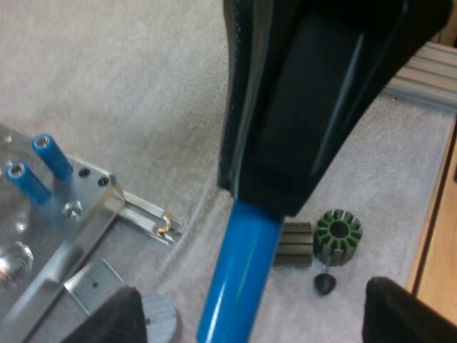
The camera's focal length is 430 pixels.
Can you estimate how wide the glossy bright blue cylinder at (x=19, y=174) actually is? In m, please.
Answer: 0.017 m.
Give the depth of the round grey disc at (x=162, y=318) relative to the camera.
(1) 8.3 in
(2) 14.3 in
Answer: (2)
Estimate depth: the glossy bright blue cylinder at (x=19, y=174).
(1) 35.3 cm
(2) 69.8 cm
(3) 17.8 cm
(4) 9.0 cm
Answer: (1)
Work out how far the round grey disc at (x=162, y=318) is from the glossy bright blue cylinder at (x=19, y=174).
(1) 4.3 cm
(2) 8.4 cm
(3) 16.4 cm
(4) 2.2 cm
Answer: (3)
